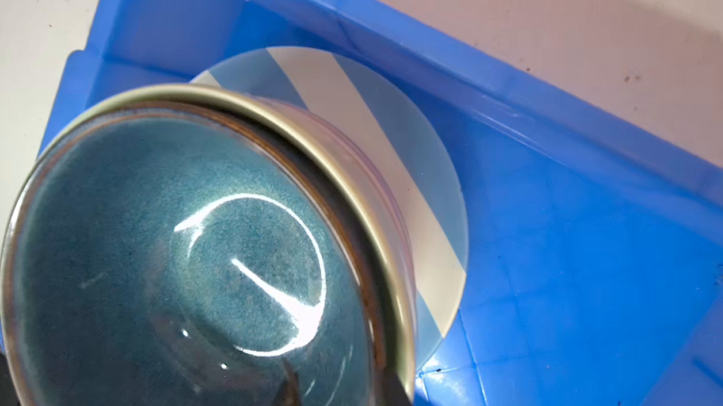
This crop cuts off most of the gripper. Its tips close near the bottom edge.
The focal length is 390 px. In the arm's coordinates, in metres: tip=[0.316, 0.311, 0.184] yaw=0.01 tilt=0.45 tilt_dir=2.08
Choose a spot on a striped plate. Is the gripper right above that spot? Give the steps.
Striped plate: pixel (309, 77)
Going straight down, the gripper lands at: (392, 231)
Gap right in the picture ~ -0.041 m
Gap up in the picture ~ 0.088 m
Picture right, in the arm's axes = (cos(yaw), sin(yaw)) = (cos(0.01), sin(0.01)) = (1.000, 0.010)
Picture up, in the arm's axes = (-sin(yaw), cos(yaw)) = (-0.010, 1.000)
Move = gap right * picture right + gap up * picture up = -0.041 * (1.000, 0.010) + 0.088 * (-0.010, 1.000) = (-0.042, 0.088) m
Goal = tip + move = (0.316, 0.311) + (-0.042, 0.088) = (0.274, 0.399) m
Length of the move = sqrt((-0.042)**2 + 0.088**2) = 0.098 m
Lined up (within 0.02 m)? 0.098 >= 0.02, so no
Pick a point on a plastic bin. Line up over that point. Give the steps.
Plastic bin: pixel (674, 360)
Going straight down, the gripper lands at: (392, 231)
Gap right in the picture ~ 0.165 m
Gap up in the picture ~ -0.063 m
Picture right, in the arm's axes = (cos(yaw), sin(yaw)) = (cos(0.01), sin(0.01)) = (1.000, 0.010)
Picture up, in the arm's axes = (-sin(yaw), cos(yaw)) = (-0.010, 1.000)
Move = gap right * picture right + gap up * picture up = 0.165 * (1.000, 0.010) + (-0.063) * (-0.010, 1.000) = (0.166, -0.061) m
Goal = tip + move = (0.316, 0.311) + (0.166, -0.061) = (0.482, 0.250) m
Length of the move = sqrt(0.166**2 + (-0.061)**2) = 0.177 m
Lined up to begin with (within 0.02 m)? 0.177 >= 0.02, so no
